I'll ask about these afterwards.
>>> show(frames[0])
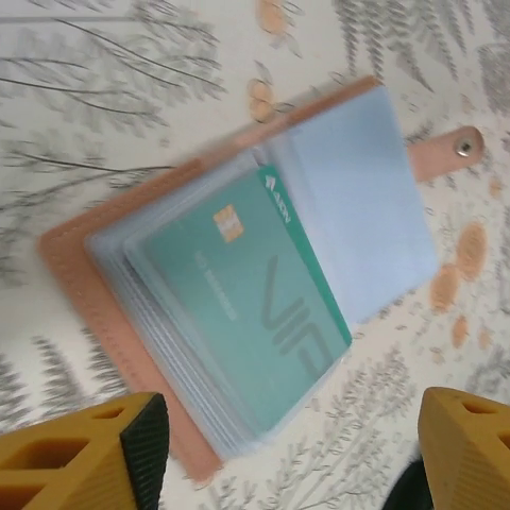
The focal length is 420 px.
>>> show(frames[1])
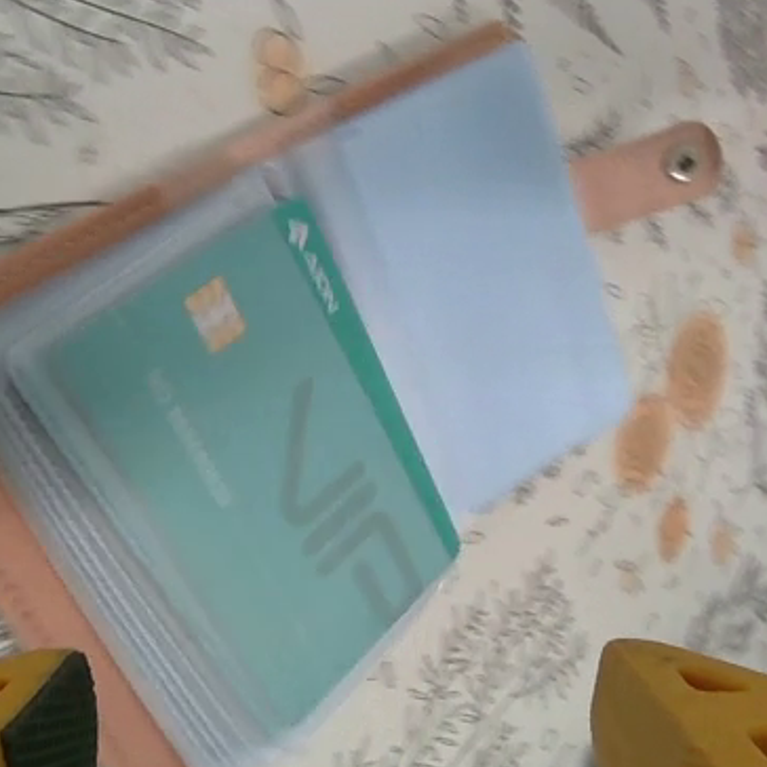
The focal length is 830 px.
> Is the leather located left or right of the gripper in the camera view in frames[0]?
right
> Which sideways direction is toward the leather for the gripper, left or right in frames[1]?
right
